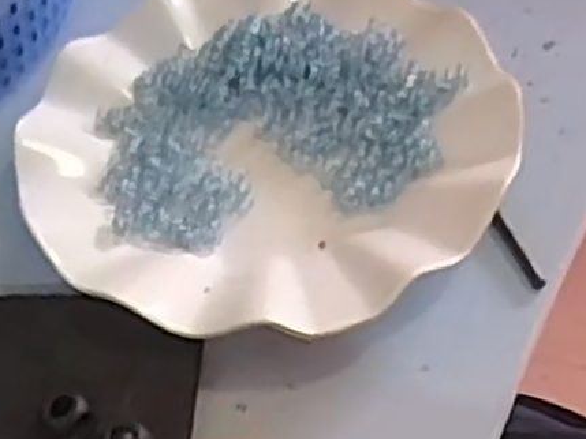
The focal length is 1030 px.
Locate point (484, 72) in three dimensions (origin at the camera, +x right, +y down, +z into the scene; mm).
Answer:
(73, -56, 393)

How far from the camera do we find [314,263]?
14.06 inches

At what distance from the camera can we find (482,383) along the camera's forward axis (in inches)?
13.04

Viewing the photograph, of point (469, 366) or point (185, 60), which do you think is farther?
point (185, 60)

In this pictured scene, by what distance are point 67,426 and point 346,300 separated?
0.09 meters

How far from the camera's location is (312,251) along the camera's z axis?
36.5cm

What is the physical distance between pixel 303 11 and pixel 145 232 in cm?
12.3

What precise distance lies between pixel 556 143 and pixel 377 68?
0.07m

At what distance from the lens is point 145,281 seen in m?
0.35

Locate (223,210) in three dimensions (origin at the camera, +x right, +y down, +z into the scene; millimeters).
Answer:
(-26, -3, 377)

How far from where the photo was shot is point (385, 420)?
327 mm

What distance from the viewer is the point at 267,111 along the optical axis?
40.6cm

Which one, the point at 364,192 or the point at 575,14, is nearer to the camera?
the point at 364,192

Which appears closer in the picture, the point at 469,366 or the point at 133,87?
the point at 469,366

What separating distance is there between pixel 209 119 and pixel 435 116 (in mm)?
89

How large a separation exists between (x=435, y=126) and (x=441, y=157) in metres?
0.02

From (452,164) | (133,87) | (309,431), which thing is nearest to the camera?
(309,431)

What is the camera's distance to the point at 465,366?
0.33 m

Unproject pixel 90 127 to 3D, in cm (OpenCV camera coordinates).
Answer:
(-7.9, -3.6, 40.0)

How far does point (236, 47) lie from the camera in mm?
418

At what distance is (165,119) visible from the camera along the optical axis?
0.41 metres

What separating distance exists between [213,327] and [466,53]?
0.15 metres

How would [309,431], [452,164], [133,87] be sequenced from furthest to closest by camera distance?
[133,87] > [452,164] > [309,431]
